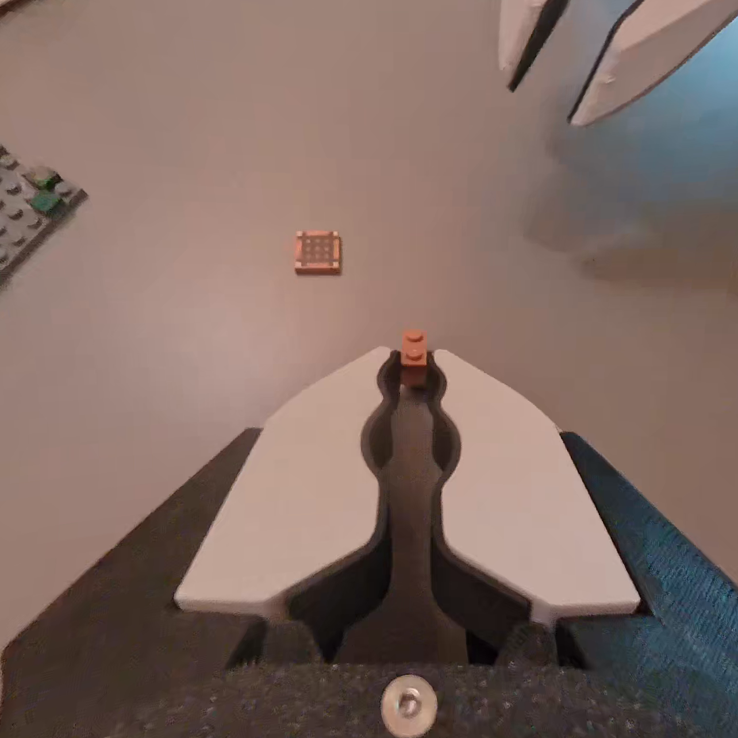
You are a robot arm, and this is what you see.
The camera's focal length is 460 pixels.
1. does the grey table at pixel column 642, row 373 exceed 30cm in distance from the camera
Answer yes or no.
No
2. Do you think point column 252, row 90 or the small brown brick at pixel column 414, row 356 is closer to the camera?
The small brown brick at pixel column 414, row 356
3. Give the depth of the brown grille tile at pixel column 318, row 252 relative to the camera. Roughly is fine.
17cm
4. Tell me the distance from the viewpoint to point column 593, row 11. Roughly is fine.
22cm
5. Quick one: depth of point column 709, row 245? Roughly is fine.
17cm
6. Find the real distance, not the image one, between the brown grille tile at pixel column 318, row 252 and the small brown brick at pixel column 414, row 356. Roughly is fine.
6cm
